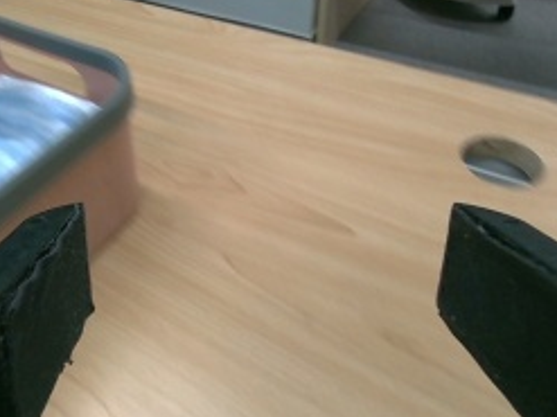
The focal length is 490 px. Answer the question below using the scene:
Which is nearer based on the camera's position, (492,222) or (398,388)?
(492,222)

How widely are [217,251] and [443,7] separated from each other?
67.27 inches

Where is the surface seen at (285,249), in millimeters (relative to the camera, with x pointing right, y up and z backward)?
(3, -23, -276)

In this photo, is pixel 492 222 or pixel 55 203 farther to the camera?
pixel 55 203

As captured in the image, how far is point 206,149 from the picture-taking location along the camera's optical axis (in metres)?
0.332

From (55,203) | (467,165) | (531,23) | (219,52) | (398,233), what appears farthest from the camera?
(531,23)

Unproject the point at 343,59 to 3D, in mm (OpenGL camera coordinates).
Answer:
(53, 123, -413)

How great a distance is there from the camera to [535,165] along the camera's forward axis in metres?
0.330

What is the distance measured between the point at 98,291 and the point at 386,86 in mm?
263

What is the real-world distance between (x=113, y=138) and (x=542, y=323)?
203 millimetres

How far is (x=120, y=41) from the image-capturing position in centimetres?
43.1

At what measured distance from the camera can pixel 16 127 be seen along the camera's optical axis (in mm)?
279

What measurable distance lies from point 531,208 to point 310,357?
0.165 m

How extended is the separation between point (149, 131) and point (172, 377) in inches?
7.26

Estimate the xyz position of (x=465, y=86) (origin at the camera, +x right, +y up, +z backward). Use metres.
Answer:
(0.141, 0.093, -0.390)

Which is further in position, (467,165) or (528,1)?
(528,1)

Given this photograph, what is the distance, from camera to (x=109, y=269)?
0.858 feet

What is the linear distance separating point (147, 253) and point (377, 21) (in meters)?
1.583

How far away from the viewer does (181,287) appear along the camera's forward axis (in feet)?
0.842

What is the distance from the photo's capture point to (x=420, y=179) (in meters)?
0.318

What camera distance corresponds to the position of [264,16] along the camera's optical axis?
1.469 m

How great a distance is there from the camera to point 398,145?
339 millimetres

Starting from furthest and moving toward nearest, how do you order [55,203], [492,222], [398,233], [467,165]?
[467,165] → [398,233] → [55,203] → [492,222]
